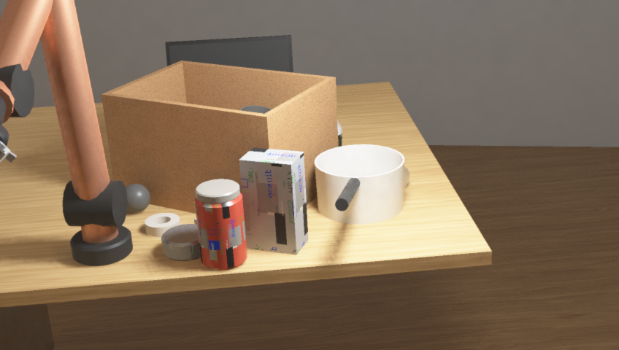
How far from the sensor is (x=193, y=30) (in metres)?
4.150

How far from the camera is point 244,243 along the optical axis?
155.6 centimetres

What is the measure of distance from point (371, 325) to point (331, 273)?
1.262 metres

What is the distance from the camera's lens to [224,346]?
106.58 inches

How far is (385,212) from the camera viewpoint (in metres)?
1.691

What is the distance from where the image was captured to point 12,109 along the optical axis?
1329mm

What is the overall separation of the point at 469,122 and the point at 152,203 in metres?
2.531

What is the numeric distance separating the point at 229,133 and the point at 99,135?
0.243 metres

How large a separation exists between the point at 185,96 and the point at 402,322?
1.144m

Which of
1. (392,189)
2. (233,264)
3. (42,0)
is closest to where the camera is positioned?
(42,0)

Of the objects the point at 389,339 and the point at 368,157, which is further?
the point at 389,339

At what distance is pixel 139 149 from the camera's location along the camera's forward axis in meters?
1.783

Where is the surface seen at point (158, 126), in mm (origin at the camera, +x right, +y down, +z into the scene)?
(-288, -92, 1736)

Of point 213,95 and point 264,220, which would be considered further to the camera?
point 213,95

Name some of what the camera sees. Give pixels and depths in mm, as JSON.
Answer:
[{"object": "can", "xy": [181, 243], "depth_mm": 1573}, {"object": "ball", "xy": [137, 197], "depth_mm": 1755}]

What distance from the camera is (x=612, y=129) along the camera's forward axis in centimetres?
401.7

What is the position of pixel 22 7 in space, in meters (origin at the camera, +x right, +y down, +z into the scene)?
(-0.425, -0.248, 1.349)

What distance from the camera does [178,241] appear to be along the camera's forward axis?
5.179 ft
